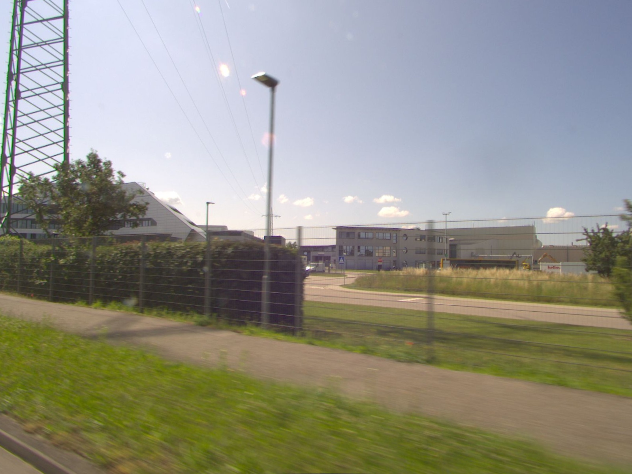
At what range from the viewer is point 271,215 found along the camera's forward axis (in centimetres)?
799

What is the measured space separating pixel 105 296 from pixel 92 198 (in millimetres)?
5658

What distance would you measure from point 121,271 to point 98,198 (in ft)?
14.1

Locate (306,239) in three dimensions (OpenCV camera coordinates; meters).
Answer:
(-0.18, 0.05, 7.22)

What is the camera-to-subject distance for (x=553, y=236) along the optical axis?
4.92m

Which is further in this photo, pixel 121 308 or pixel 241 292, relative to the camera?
pixel 121 308

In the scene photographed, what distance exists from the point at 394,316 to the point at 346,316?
2092 millimetres

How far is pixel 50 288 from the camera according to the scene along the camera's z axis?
45.7ft

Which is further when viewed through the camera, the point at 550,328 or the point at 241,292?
the point at 550,328

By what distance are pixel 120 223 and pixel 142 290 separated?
722cm

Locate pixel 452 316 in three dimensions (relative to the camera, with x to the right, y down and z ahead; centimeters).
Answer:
(566, 319, 1582)

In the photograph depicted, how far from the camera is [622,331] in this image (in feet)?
43.7

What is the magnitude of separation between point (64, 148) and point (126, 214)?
60.7ft

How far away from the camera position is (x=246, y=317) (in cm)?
922

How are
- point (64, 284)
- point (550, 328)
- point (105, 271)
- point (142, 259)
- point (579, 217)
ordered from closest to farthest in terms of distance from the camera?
point (579, 217) → point (142, 259) → point (105, 271) → point (550, 328) → point (64, 284)

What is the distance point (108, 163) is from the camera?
52.9ft

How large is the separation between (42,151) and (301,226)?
88.3 ft

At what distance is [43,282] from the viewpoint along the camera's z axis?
1421cm

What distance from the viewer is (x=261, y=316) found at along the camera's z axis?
9.48 metres

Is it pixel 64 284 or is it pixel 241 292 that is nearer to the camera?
pixel 241 292

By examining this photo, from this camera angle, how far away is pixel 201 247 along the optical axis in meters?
9.78

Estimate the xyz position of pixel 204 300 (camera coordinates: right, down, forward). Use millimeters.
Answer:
(-2748, 1517, 9617)

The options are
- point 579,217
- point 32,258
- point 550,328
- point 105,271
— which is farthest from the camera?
point 32,258
